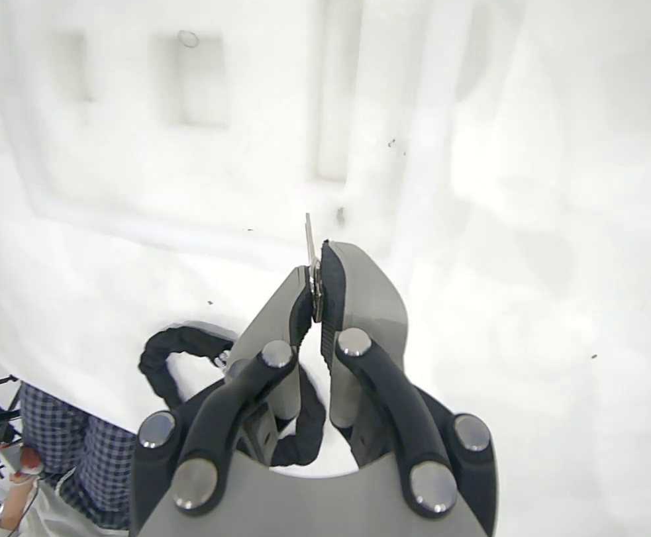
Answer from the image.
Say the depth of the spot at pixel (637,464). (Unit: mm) 238
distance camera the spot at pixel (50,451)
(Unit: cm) 71.8
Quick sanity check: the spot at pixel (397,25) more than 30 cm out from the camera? No
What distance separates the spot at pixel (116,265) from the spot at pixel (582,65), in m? 0.392
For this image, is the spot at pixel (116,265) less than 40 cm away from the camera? Yes
